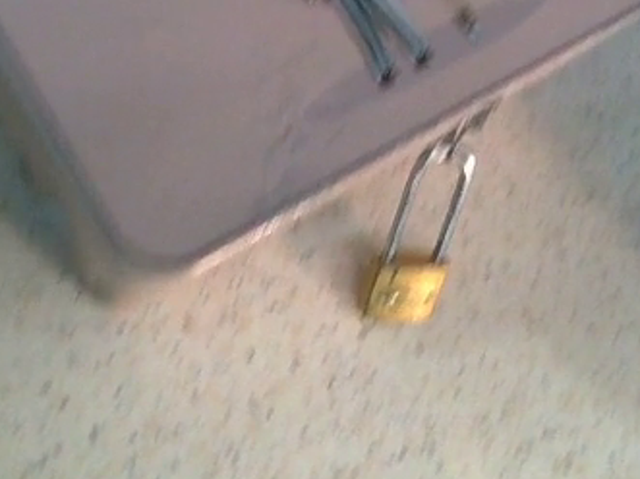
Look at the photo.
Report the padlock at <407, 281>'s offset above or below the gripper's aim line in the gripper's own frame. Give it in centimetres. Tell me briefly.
Go 9.1 centimetres down.
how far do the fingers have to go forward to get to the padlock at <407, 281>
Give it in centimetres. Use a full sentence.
To be level with the padlock at <407, 281>, the gripper must still advance 16.0 centimetres.
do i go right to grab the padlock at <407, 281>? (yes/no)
yes
